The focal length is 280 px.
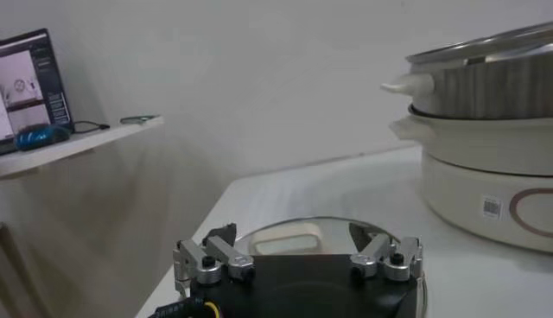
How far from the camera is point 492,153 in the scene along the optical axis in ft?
0.94

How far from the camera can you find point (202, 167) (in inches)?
31.36

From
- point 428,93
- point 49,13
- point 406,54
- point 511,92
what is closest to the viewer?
point 511,92

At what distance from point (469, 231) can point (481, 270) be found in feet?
0.19

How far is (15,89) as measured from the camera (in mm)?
706

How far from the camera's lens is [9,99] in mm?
712

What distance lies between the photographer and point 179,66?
72.4cm

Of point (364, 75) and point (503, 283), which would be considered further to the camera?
point (364, 75)

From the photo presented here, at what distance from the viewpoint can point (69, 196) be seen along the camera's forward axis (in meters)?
0.89

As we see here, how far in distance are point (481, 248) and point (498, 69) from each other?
0.20 metres

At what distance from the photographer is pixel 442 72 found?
307 mm

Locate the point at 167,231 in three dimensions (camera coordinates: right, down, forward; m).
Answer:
(-0.346, 0.214, 0.873)

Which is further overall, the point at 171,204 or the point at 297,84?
the point at 171,204

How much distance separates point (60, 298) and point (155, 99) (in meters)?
0.85

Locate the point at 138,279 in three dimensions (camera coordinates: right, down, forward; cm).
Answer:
(-47.2, 39.5, 94.4)

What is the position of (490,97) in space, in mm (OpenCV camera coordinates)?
(204, -62, 272)

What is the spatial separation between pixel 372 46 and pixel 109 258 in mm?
1017

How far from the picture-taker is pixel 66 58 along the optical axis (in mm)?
759

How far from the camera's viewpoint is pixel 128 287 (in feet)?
3.15

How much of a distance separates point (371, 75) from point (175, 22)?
1.617 ft

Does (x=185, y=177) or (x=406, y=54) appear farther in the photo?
(x=185, y=177)

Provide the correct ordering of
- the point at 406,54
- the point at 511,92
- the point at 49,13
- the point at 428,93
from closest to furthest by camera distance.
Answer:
the point at 511,92
the point at 428,93
the point at 406,54
the point at 49,13

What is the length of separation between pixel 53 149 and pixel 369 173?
550 mm
